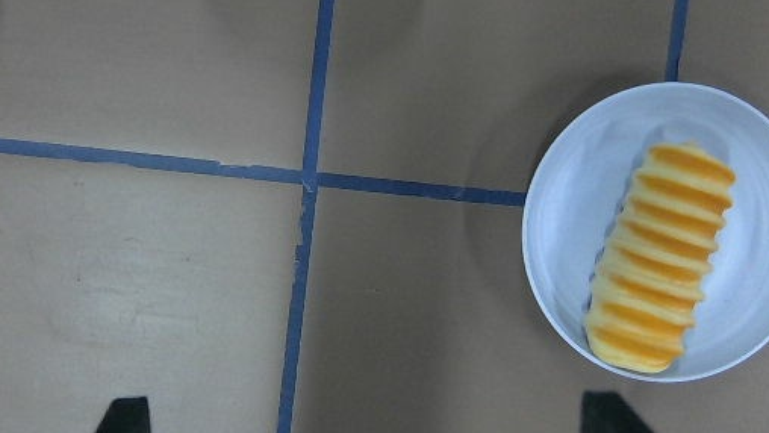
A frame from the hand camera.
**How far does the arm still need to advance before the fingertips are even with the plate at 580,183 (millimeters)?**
Around 329 mm

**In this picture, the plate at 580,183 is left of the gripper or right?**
Right

